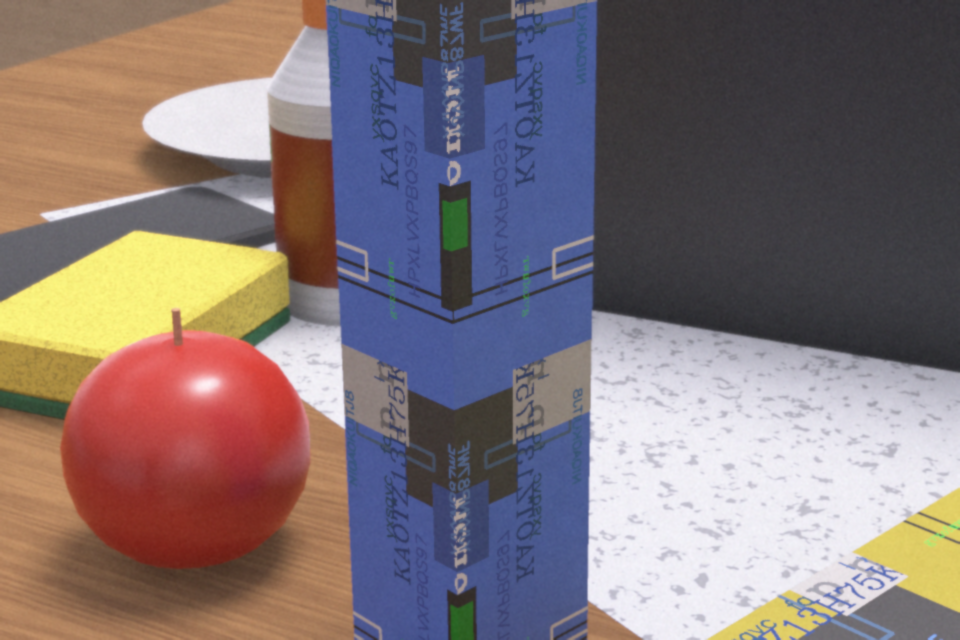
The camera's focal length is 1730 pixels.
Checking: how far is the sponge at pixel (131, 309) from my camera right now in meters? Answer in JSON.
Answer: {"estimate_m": 0.586}
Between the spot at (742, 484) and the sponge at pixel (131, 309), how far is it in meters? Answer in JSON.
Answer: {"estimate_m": 0.214}
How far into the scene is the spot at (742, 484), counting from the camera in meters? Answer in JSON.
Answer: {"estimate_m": 0.523}
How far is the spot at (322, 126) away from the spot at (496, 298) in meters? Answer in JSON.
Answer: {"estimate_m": 0.253}
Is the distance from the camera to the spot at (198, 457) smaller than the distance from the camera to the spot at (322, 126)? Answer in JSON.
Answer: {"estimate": true}
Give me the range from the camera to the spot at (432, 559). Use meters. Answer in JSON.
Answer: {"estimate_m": 0.399}
